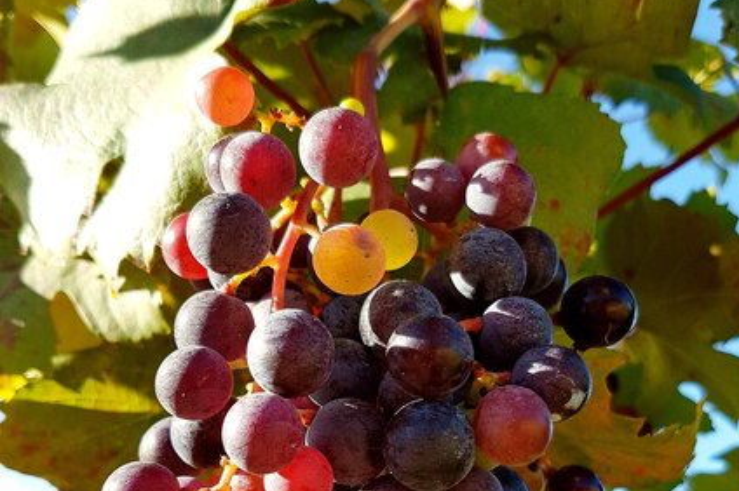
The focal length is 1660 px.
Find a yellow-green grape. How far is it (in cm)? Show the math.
Location: (349, 260)
Edge pixels: (314, 241), (382, 275)
Size in pixels = sqrt((382 - 314)^2 + (275 - 241)^2) = 76 px
Physical size ≈ 1.5 cm
Distance from the camera = focal length * physical size / size in pixels = 1660 * 1.5 / 76 = 32.8 cm
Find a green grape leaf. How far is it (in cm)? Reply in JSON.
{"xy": [589, 0], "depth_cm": 47.4}
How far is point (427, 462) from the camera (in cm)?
30.1
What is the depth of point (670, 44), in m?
0.470
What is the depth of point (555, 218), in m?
0.413
